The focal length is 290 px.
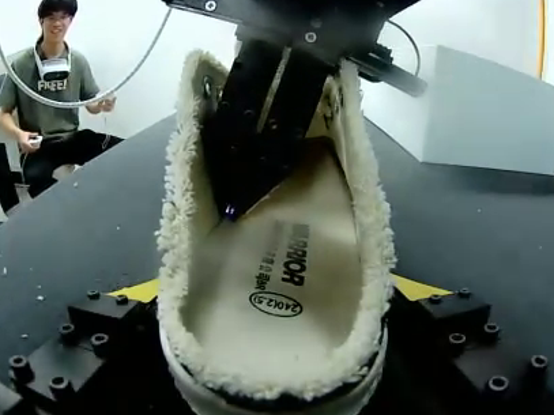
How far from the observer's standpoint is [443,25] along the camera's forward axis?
1130mm

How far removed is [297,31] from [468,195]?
228 millimetres

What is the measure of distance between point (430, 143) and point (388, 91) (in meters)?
0.15

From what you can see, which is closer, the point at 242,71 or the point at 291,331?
the point at 291,331

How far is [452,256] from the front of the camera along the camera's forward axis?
0.15 meters

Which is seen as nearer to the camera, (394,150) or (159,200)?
(159,200)

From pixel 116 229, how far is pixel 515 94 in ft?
1.48

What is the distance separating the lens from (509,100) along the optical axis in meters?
0.26

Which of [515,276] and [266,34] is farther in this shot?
[515,276]

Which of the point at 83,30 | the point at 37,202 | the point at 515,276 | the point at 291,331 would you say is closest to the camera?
the point at 291,331

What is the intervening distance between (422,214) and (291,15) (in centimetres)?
17.0

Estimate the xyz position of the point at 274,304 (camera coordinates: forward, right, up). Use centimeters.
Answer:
(9.1, -0.1, -3.2)

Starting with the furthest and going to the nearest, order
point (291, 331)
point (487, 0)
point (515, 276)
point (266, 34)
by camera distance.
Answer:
1. point (487, 0)
2. point (515, 276)
3. point (266, 34)
4. point (291, 331)

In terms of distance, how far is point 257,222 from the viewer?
0.14 metres

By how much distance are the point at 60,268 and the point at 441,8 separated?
1782 mm

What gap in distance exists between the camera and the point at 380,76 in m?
0.12

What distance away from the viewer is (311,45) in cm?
10.8

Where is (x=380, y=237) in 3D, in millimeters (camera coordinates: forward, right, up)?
(83, 31, -10)

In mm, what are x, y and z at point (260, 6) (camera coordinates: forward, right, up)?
(100, -7, 85)

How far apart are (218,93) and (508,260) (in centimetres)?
20.9

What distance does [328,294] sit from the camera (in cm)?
9.8

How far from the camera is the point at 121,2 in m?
1.17

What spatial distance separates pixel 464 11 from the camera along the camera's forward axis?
1064 millimetres
